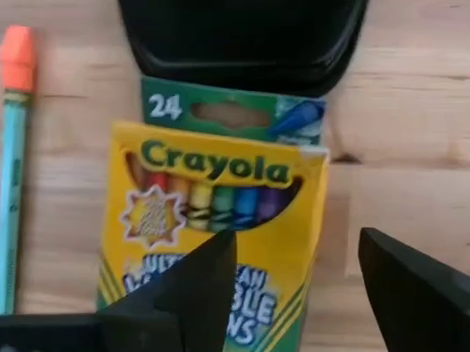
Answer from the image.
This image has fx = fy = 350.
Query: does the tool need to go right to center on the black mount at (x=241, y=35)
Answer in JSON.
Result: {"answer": false}
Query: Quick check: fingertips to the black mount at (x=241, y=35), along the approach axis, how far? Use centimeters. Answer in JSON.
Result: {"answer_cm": 4.2}
